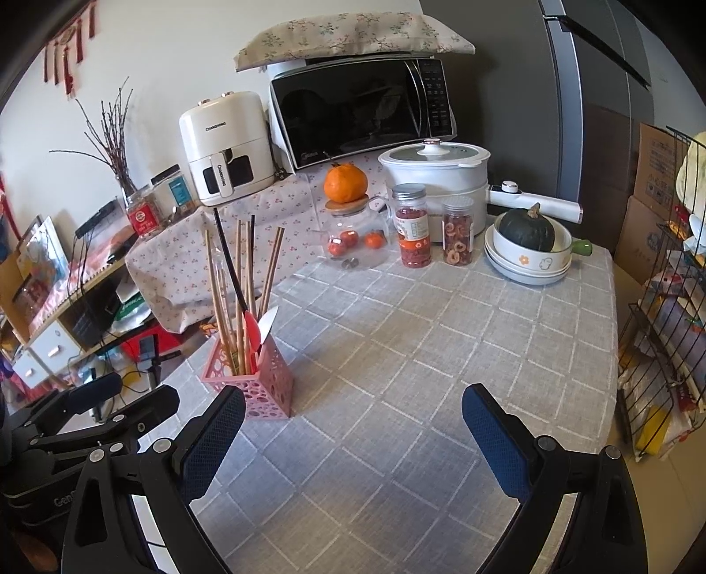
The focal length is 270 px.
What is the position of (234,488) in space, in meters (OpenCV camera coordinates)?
(-0.147, 0.216, 0.256)

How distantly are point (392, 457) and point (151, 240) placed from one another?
779 mm

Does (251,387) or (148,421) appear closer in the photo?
(148,421)

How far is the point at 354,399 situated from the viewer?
0.33 meters

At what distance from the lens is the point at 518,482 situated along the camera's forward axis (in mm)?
61

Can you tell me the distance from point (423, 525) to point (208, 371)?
11.11 inches

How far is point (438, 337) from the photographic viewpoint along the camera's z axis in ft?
1.22

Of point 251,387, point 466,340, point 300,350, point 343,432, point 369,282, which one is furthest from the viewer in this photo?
point 369,282

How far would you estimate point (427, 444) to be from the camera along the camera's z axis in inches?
10.38

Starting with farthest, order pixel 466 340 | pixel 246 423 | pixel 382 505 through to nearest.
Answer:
pixel 466 340 → pixel 246 423 → pixel 382 505

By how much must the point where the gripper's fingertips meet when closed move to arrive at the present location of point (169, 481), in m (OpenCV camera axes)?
(-0.053, 0.012, -0.078)

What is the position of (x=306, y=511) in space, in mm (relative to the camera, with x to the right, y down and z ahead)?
(-51, 215, 230)

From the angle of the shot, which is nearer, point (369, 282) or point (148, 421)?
point (148, 421)

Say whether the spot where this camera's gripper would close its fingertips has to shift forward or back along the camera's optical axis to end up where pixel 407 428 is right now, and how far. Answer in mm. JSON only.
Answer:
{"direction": "forward", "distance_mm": 154}

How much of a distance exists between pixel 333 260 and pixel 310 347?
232 mm

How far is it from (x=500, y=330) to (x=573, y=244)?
0.760ft

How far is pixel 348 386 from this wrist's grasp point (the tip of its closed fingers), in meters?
0.22

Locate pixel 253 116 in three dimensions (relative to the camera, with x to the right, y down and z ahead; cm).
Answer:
(-26.0, -50.0, 53.4)

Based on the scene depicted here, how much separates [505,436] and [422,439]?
22.0 cm

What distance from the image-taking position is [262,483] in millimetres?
259

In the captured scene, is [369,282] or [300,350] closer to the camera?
[300,350]

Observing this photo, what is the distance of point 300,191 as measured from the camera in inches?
25.51

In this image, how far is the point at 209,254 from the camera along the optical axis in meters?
0.29

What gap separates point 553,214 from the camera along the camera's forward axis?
40.2 centimetres

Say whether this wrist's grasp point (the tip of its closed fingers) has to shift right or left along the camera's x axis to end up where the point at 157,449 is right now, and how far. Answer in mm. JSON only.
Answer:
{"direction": "left", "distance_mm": 66}

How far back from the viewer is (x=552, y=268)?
0.35 m

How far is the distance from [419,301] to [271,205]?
1.537 ft
